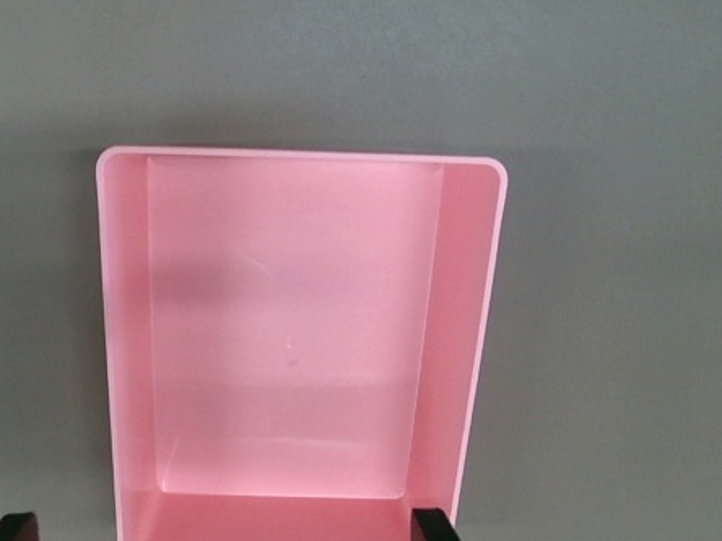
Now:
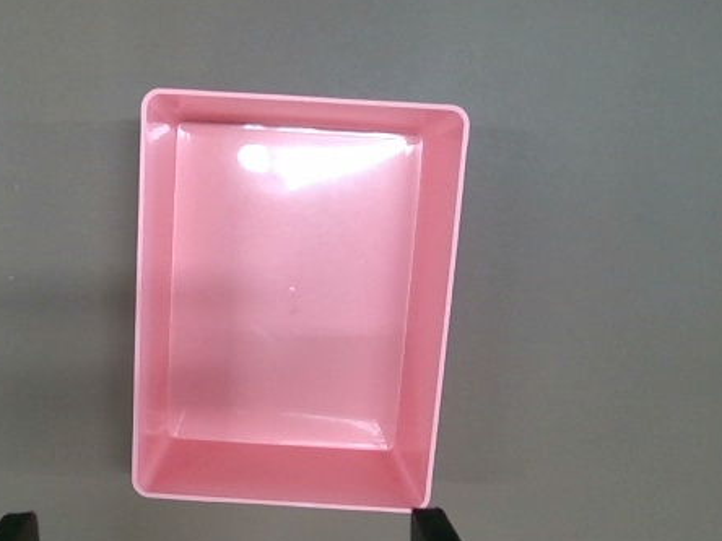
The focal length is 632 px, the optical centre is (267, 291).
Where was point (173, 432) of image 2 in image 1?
[162, 488]
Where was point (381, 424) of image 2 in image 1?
[392, 472]
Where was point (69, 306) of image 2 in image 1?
[37, 363]
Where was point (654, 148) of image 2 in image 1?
[719, 170]
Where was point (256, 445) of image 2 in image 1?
[254, 499]
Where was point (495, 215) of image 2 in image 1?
[525, 251]
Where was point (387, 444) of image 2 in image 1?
[398, 491]
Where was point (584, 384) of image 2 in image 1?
[615, 428]
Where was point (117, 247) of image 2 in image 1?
[86, 299]
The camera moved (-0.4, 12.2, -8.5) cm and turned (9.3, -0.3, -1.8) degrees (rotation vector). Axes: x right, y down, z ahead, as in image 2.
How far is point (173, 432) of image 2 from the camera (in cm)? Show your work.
Same point in image 1: (162, 488)
Lens distortion: small
Without the rotation = (162, 488) rotated by (-9.3, 0.3, 1.8) degrees = (150, 604)
Disparity in y = 604 - 432 = 172 px
Pixels from centre = 604 - 291 = 313 px
Depth = (focal length * move down - pixels from centre * move ahead) / disparity = (632 * 12.2 - 313 * (-8.5)) / 172 = (7710.4 - (-2660.5)) / 172 = 10370.9 / 172 = 60.3 cm
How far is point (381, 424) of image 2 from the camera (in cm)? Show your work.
Same point in image 1: (392, 472)
Lens distortion: small
Without the rotation = (392, 472) rotated by (-9.3, 0.3, 1.8) degrees = (396, 594)
Disparity in y = 594 - 424 = 170 px
Pixels from centre = 594 - 291 = 303 px
Depth = (focal length * move down - pixels from centre * move ahead) / disparity = (632 * 12.2 - 303 * (-8.5)) / 170 = (7710.4 - (-2575.5)) / 170 = 10285.9 / 170 = 60.5 cm
